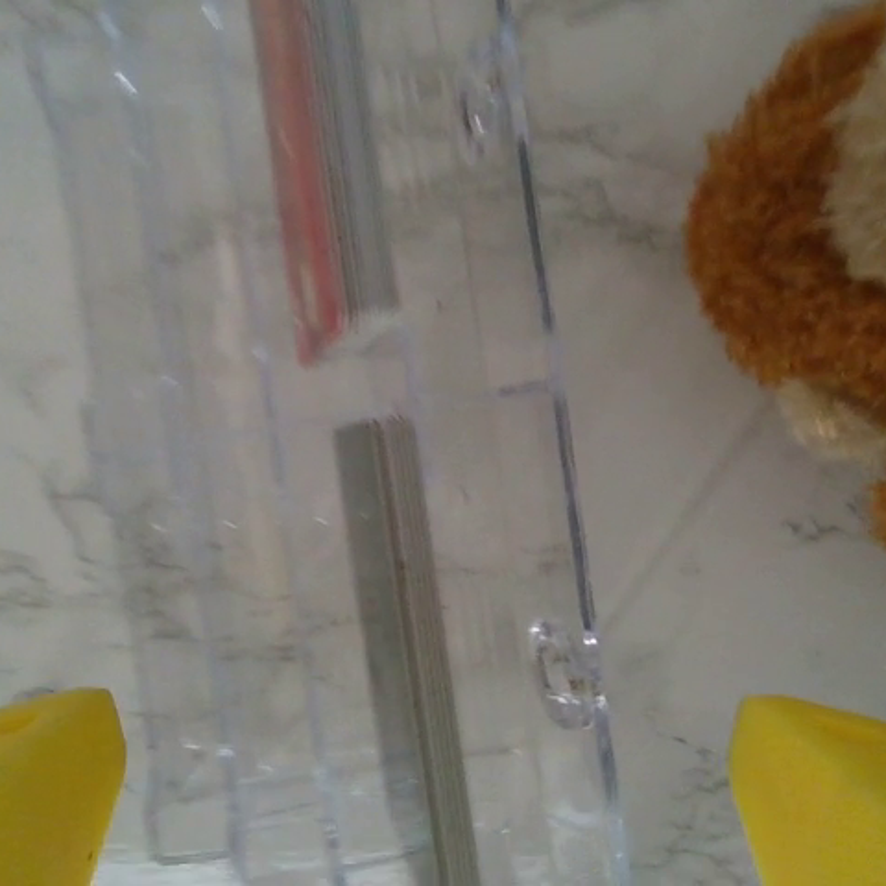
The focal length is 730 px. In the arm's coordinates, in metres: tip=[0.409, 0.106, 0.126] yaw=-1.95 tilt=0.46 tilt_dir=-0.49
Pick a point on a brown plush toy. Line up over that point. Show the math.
Brown plush toy: at (851, 231)
Spot straight below the gripper: (421, 690)
Gap right in the image ≈ 0.083 m
Gap up in the image ≈ 0.080 m
Image right, in the arm's axes = (cos(yaw), sin(yaw)) = (cos(-1.95), sin(-1.95)) = (-0.370, -0.929)
Image up, in the arm's axes = (-sin(yaw), cos(yaw)) = (0.929, -0.370)
Move = gap right * image right + gap up * image up = 0.083 * (-0.370, -0.929) + 0.080 * (0.929, -0.370) = (0.044, -0.107) m
Goal = tip + move = (0.409, 0.106) + (0.044, -0.107) = (0.453, -0.001) m
Distance to move = sqrt(0.044^2 + (-0.107)^2) = 0.116 m
Lined up before the move (within 0.02 m)? 0.116 >= 0.02, so no
